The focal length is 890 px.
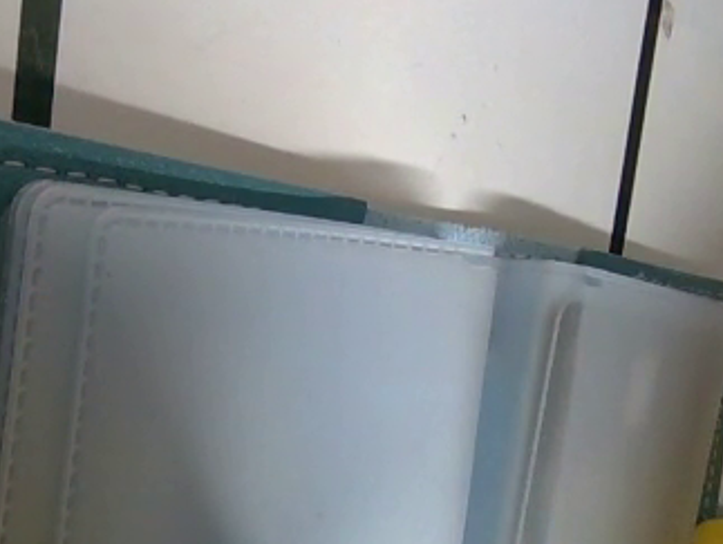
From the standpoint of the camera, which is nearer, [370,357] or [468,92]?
[370,357]

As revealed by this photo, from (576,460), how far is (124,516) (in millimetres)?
70

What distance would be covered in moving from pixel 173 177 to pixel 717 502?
0.135 metres

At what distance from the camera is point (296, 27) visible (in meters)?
0.102

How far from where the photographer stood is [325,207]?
0.098 meters

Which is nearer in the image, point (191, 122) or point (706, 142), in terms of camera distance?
point (191, 122)

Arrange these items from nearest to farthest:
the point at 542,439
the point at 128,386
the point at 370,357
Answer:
the point at 128,386, the point at 370,357, the point at 542,439

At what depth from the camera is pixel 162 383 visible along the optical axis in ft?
0.260

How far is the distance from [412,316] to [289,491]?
24 mm

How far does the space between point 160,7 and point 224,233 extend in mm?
26

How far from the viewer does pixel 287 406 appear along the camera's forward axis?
0.090m

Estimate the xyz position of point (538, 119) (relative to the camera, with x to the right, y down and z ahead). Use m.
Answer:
(0.024, -0.021, 0.133)

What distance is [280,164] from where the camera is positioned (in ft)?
0.335

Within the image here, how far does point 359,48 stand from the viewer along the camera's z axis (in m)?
0.109

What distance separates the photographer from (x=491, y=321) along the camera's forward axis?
11.7 cm

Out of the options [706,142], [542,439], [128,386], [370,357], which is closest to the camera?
[128,386]

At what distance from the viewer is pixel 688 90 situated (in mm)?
160

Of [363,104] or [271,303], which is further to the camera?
[363,104]

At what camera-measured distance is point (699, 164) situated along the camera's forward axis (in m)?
0.165

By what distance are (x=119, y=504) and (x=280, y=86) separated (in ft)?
0.163

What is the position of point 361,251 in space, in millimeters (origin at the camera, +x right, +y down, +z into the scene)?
(0, -2, 94)

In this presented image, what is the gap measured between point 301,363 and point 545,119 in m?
0.062

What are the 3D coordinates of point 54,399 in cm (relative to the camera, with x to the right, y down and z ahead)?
(-2.6, 1.1, 7.2)
